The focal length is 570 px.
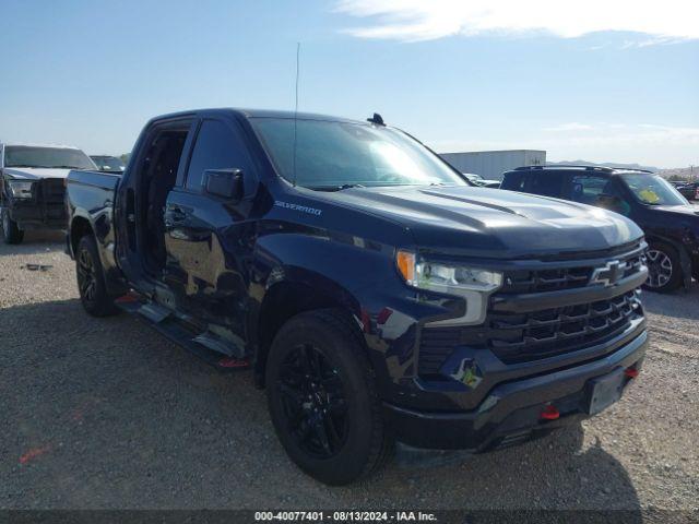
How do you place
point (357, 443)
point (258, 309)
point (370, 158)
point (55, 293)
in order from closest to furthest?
point (357, 443)
point (258, 309)
point (370, 158)
point (55, 293)

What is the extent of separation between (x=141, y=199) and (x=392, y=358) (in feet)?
10.4

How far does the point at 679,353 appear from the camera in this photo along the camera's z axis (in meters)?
5.02

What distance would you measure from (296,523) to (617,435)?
2.08 m

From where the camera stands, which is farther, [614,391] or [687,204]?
[687,204]

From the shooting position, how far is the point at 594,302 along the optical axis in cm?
275

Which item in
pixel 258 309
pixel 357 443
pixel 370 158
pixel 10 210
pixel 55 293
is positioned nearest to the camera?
pixel 357 443

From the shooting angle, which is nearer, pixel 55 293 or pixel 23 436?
pixel 23 436

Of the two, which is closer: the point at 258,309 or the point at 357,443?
the point at 357,443

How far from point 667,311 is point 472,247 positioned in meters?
5.34

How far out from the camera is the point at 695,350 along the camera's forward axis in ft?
16.7

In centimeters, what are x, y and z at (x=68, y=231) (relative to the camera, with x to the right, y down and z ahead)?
(-307, -33, 623)

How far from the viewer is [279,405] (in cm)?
307

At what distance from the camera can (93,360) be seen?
4.65m

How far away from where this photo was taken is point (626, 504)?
2.83 meters

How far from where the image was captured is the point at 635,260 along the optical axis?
3.14 meters

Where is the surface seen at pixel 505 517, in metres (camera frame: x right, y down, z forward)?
(0.74, 1.22, 2.72)

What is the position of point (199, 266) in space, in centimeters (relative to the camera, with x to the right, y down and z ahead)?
(-99, 3, 377)

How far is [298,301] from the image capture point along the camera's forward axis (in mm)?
3090

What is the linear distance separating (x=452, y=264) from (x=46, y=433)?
8.88 ft

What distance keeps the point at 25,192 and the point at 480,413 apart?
1007 cm

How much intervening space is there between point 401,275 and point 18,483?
89.0 inches

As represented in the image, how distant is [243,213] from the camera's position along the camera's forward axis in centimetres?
332
